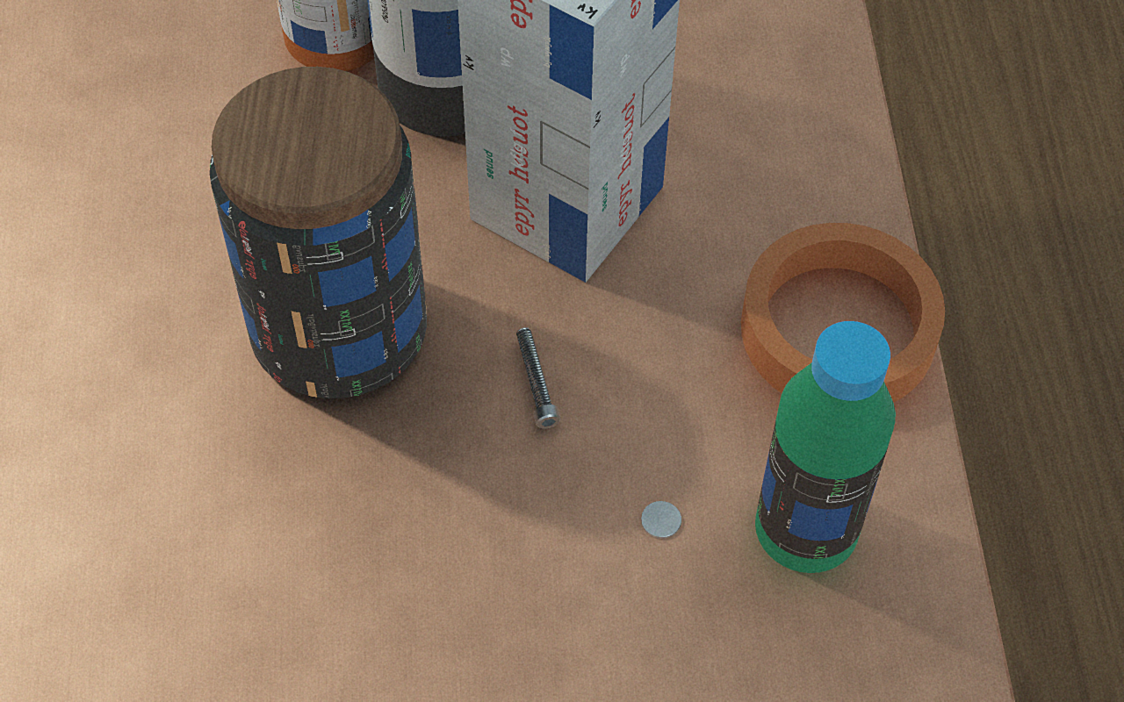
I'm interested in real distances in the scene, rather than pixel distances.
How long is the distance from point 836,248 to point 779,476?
6.90 inches

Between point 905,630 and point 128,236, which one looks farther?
point 128,236

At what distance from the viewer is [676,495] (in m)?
0.874

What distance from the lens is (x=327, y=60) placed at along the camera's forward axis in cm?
100.6

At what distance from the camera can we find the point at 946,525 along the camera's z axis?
86.6 cm

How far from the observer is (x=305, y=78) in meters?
0.811

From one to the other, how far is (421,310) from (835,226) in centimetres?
21.4

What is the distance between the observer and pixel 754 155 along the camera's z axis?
0.985 m

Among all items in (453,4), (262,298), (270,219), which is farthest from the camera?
(453,4)

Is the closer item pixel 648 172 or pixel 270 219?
pixel 270 219

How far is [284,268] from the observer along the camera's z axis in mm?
804

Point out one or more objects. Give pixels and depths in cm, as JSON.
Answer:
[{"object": "bolt", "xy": [537, 382], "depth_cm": 89.6}, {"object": "bottle", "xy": [827, 451], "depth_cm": 76.1}]

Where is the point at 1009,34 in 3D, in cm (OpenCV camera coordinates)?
(55.1, -39.0, 226.3)

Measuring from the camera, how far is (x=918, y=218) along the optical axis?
6.924 ft

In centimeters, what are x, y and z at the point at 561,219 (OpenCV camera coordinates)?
(0.0, -6.5, 90.7)

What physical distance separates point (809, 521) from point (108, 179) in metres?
0.420

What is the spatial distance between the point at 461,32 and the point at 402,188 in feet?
0.282

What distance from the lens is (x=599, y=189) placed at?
88.6 centimetres
